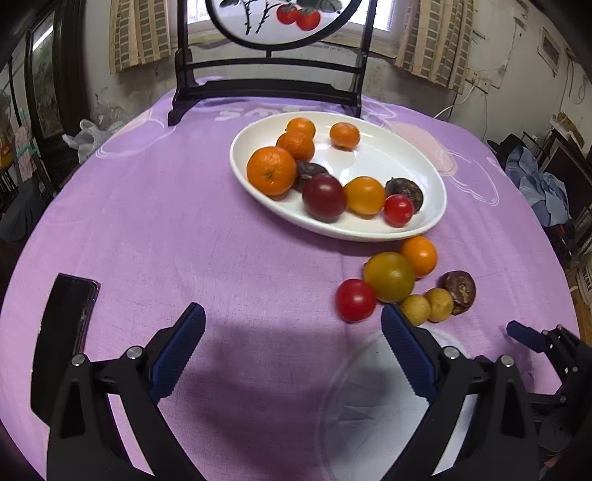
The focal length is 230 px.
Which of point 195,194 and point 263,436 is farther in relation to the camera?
point 195,194

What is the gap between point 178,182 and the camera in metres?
0.231

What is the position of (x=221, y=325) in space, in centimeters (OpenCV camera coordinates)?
(-5.0, 5.7, 14.8)

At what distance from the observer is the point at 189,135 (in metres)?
0.298

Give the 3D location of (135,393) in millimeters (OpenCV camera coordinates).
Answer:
(-48, 45, 45)

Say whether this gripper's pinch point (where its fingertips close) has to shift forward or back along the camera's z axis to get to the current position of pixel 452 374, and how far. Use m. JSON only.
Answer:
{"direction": "back", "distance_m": 0.077}

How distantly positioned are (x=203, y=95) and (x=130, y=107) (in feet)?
3.141

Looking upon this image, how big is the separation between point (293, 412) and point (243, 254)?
12.6 cm

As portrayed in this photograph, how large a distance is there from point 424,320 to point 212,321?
0.510 ft

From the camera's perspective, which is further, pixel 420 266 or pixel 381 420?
pixel 420 266

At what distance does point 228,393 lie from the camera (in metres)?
0.119

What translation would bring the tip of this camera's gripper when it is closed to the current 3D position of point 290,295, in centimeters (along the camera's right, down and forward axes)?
(-0.1, 0.3, 3.6)

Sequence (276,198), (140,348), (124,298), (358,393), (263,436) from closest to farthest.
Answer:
(140,348) → (263,436) → (358,393) → (124,298) → (276,198)

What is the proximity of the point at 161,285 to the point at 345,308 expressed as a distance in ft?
0.462

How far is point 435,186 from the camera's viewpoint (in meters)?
0.231

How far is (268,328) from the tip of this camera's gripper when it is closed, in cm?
3.5

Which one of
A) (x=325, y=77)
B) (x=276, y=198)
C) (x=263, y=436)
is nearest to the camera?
(x=263, y=436)

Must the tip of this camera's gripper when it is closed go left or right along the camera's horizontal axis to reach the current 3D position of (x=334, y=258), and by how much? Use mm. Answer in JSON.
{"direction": "right", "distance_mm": 35}

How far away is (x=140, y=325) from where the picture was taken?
136 millimetres

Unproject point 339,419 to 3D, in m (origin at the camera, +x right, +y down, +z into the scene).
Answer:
(0.030, 0.115, 0.114)

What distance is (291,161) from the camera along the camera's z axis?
0.193 meters

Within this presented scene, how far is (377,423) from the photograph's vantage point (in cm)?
11.1

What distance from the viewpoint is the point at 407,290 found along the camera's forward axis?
149mm

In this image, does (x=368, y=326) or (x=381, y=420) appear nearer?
(x=381, y=420)

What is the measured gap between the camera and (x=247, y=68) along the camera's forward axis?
78.0cm

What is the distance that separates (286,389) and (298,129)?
0.917 ft

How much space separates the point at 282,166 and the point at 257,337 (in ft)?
0.451
